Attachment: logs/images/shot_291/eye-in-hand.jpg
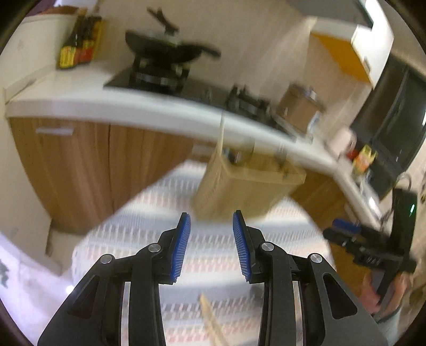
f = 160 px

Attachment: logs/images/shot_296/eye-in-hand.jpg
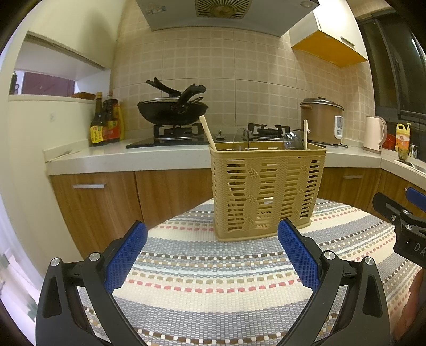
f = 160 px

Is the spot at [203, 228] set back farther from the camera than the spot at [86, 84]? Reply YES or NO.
NO
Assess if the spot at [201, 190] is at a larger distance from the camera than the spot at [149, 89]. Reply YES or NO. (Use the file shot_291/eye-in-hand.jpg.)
NO
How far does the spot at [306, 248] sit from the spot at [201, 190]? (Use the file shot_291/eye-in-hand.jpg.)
~33 cm
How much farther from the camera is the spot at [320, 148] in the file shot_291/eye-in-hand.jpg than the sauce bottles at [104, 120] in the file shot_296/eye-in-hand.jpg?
20 cm
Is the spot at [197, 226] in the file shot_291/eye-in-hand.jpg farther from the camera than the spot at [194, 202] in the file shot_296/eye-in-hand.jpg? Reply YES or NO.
NO
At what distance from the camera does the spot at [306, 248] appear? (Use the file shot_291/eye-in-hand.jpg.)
~36 cm
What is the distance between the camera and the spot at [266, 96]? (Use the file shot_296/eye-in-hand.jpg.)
~93 cm
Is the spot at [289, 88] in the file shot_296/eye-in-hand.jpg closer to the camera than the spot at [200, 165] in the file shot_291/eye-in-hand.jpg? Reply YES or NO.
NO
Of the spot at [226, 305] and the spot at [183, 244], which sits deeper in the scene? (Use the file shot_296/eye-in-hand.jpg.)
the spot at [183, 244]
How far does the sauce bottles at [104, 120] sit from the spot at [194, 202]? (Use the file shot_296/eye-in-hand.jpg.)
~64 cm
